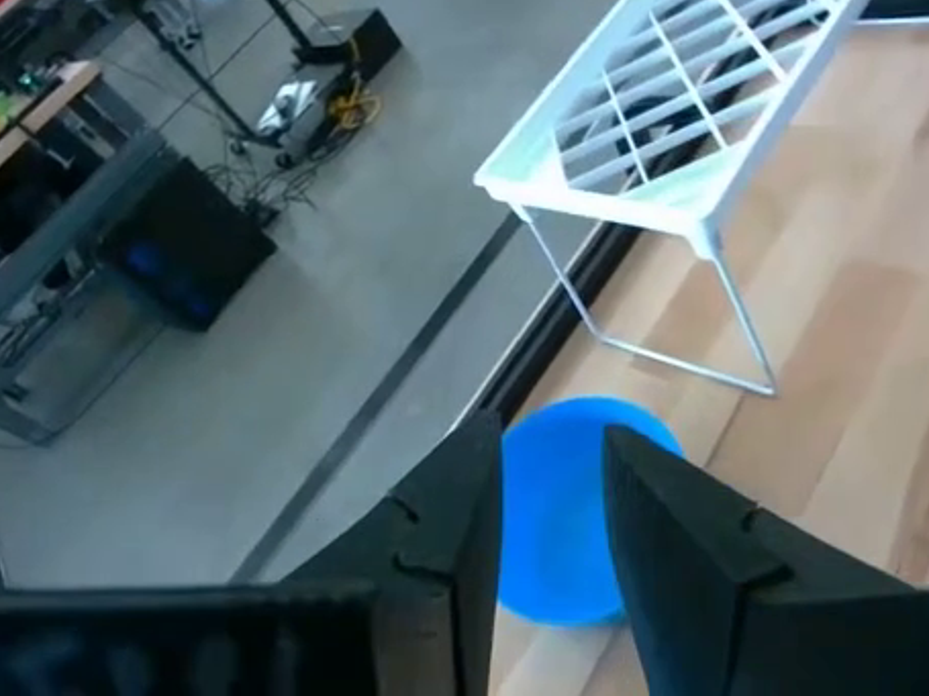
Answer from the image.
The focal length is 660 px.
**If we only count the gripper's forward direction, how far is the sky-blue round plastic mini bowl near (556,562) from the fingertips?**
7.9 inches

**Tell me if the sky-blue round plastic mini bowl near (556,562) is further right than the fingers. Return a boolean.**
true

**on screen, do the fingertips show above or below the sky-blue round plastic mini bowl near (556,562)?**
above

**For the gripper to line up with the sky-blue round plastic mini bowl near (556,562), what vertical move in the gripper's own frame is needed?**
down 7.3 inches

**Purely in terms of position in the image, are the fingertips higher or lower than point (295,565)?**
higher

